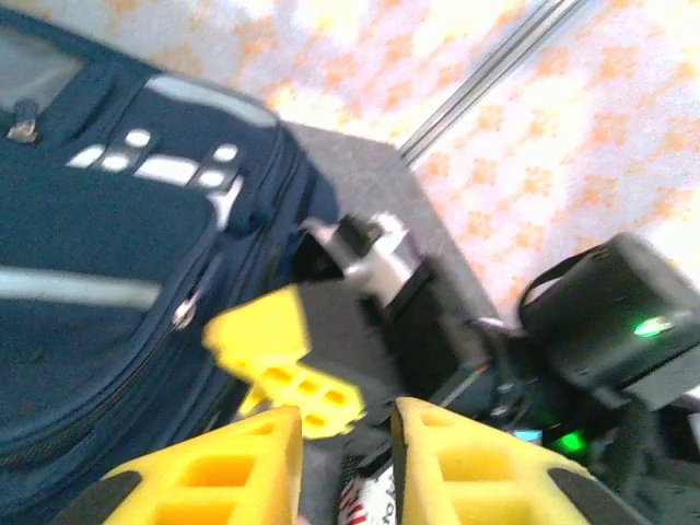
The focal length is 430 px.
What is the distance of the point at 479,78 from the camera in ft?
2.440

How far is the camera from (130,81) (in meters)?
0.329

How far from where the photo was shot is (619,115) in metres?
0.624

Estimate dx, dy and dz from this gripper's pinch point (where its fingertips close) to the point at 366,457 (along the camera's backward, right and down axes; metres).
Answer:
(-0.113, 0.010, 0.059)

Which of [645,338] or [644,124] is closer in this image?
[645,338]

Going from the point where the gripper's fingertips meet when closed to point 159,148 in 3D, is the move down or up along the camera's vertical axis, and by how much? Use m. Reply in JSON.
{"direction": "up", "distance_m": 0.113}

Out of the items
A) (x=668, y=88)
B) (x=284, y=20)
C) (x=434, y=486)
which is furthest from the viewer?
(x=668, y=88)

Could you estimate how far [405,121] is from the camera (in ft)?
2.586

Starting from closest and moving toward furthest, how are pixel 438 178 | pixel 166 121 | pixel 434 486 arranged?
pixel 434 486 < pixel 166 121 < pixel 438 178

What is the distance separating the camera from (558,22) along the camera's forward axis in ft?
2.154

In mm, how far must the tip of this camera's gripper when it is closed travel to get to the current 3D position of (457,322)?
93

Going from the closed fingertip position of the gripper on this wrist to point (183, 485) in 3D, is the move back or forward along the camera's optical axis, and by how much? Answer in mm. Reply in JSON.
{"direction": "back", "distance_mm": 30}

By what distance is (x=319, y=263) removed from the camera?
25.5 centimetres

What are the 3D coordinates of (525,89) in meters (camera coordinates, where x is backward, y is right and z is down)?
(-0.713, 0.302, -0.291)

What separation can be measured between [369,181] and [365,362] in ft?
1.801

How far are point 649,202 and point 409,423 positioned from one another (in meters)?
0.686

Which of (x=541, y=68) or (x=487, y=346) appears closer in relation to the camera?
(x=487, y=346)

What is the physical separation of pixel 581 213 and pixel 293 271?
1.882 ft

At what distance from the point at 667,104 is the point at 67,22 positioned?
0.723 m

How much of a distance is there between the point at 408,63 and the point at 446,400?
603 mm

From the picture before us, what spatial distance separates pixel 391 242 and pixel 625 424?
148 mm

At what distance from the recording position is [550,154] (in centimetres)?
69.4

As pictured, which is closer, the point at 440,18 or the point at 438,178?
the point at 440,18

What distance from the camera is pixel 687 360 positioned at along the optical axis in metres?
0.181

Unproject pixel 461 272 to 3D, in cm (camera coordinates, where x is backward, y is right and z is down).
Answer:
(-71.4, 19.3, 1.5)

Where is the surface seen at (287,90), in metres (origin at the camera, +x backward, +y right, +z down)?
(-0.586, -0.079, -0.237)

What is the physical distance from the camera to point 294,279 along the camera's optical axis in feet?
0.883
